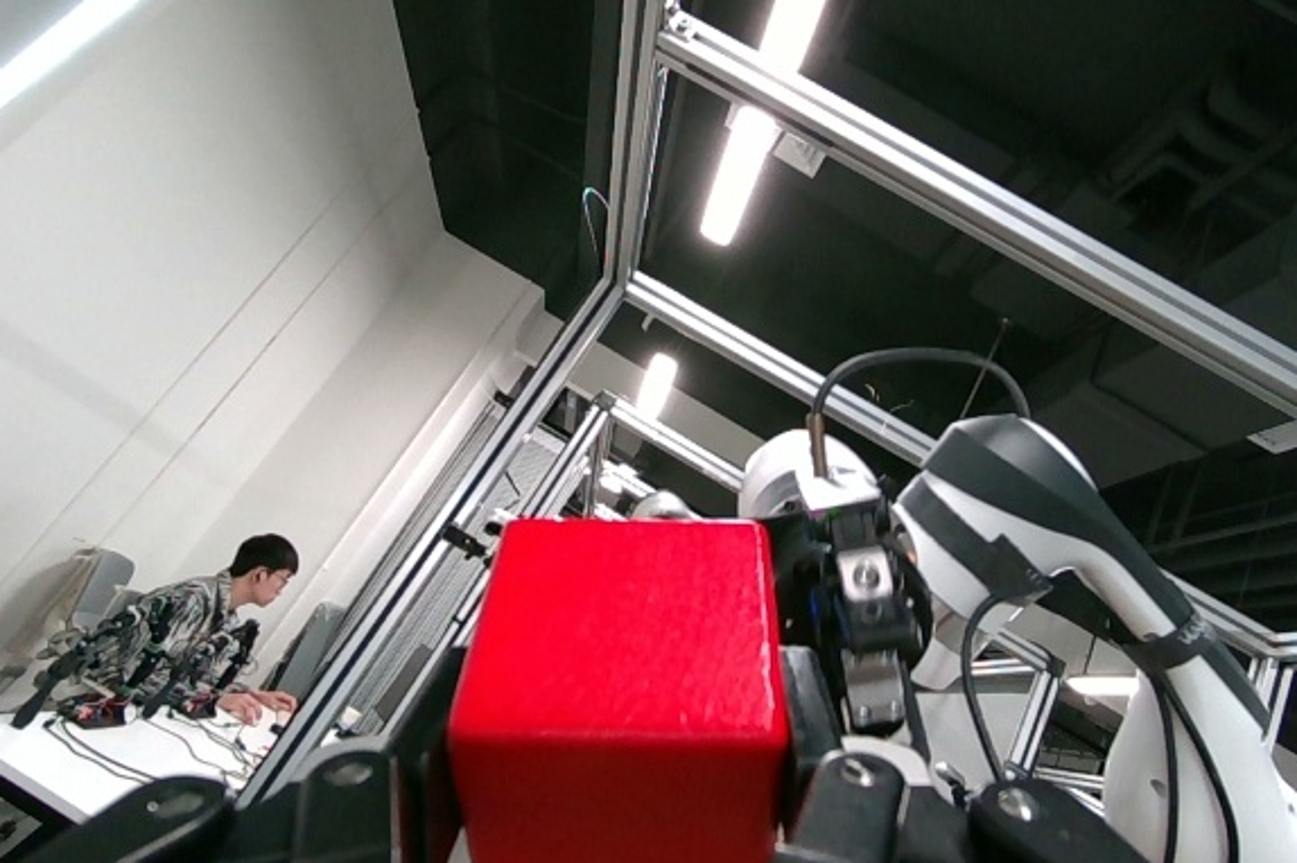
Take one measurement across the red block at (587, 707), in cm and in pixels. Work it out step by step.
True span ≈ 4.5 cm
Edge pixels: (455, 707), (782, 707)
Apparent span = 782 - 455 = 327 px
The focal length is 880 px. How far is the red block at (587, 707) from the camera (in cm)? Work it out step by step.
Depth = focal length · true span / apparent span = 880 · 4.5 / 327 = 12.1 cm
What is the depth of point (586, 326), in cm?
132.6
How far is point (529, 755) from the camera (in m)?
0.116
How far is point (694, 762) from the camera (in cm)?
11.7
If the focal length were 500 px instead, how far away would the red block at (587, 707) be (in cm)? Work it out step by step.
Depth = focal length · true span / apparent span = 500 · 4.5 / 327 = 6.9 cm
